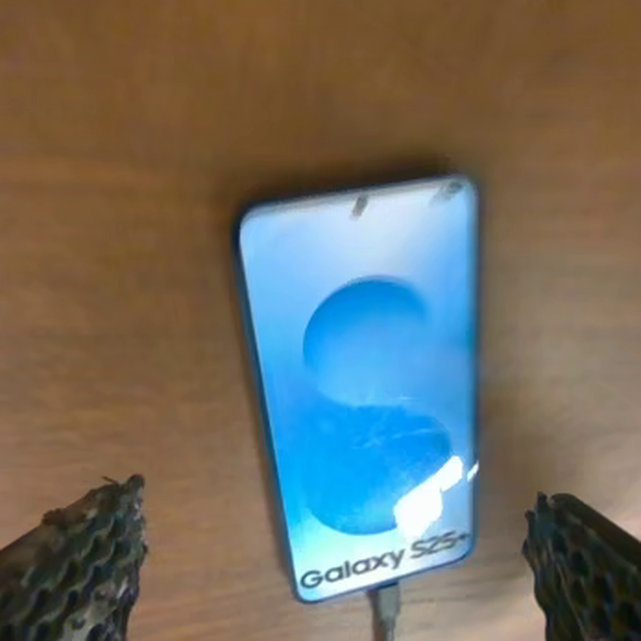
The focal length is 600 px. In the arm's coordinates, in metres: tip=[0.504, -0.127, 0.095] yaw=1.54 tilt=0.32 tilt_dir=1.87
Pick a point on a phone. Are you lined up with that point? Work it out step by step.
Phone: at (357, 259)
Going straight down, the gripper lands at: (252, 318)
Gap right in the picture ≈ 0.033 m
Gap up in the picture ≈ 0.016 m
Picture right, in the arm's axes = (cos(yaw), sin(yaw)) = (cos(1.54), sin(1.54)) = (0.031, 1.000)
Picture up, in the arm's axes = (-sin(yaw), cos(yaw)) = (-1.000, 0.031)
Move = gap right × picture right + gap up × picture up = 0.033 × (0.031, 1.000) + 0.016 × (-1.000, 0.031) = (-0.015, 0.033) m
Goal = tip + move = (0.504, -0.127) + (-0.015, 0.033) = (0.489, -0.094) m
Distance to move = √((-0.015)² + 0.033²) = 0.036 m
Lined up (within 0.02 m)? 0.036 ≥ 0.02, so no
